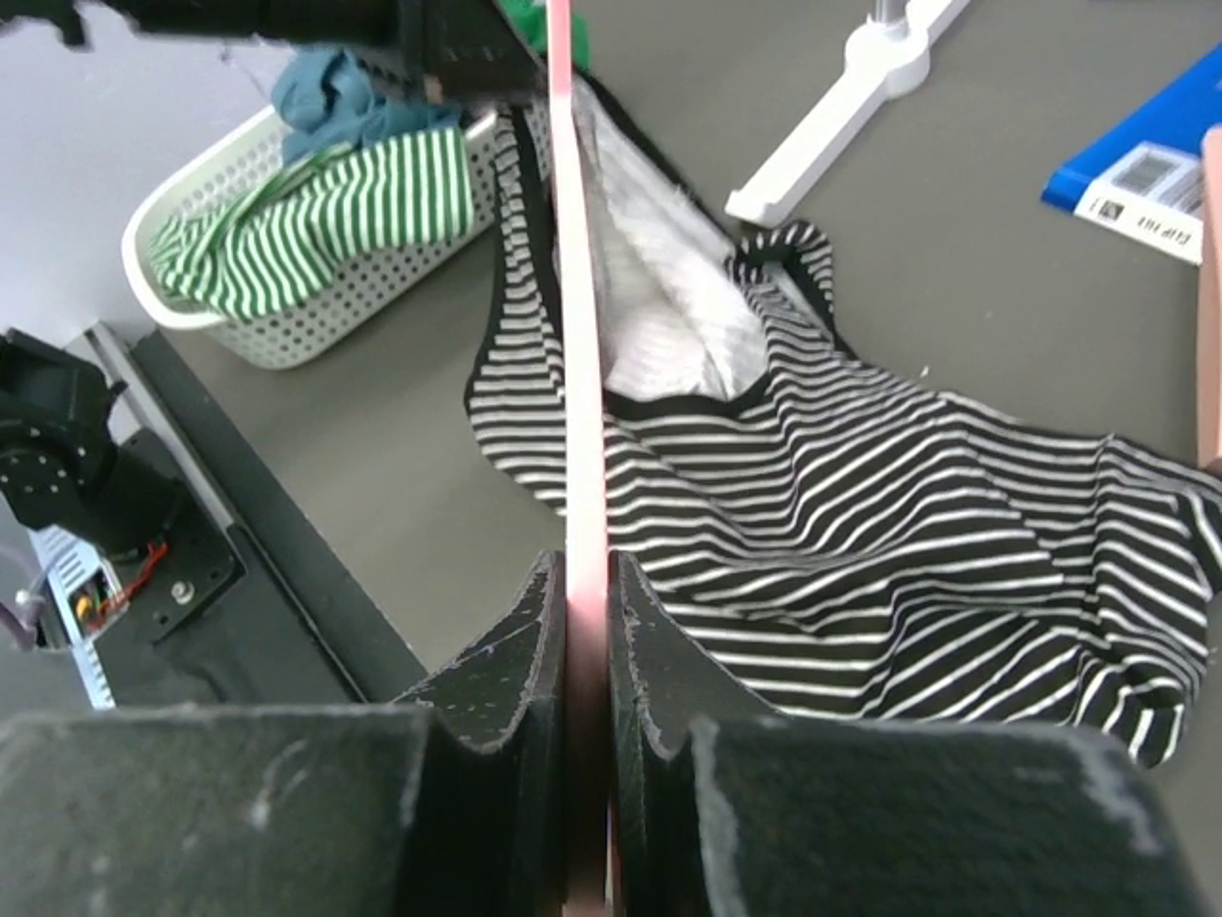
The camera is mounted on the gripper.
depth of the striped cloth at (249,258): 47 cm
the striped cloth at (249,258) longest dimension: 21 cm
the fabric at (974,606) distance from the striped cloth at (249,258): 46 cm
